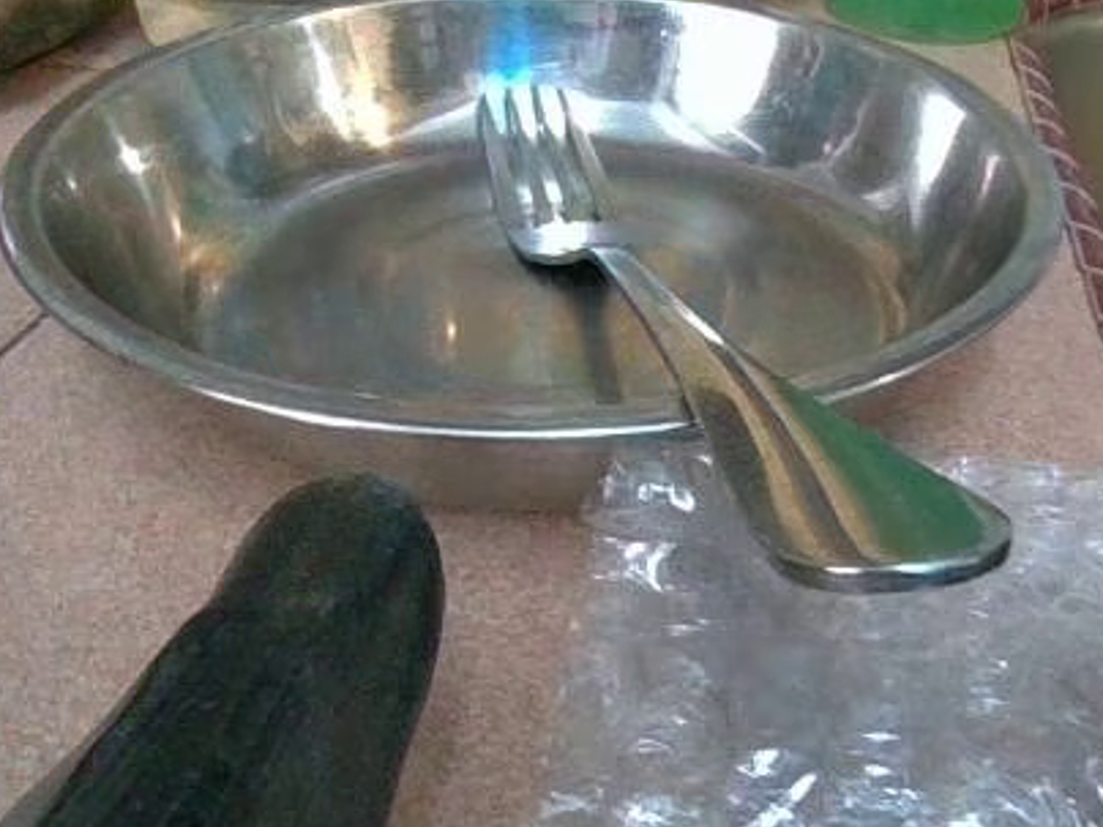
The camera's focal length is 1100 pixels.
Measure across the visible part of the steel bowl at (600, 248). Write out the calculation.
Actual span ≈ 14.6 cm
Edge pixels: (4, 248), (1052, 248)
Span in pixels = 1052 - 4 = 1048 px
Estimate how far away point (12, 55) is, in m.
0.249
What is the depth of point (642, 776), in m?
0.103
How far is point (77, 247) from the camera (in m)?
0.159
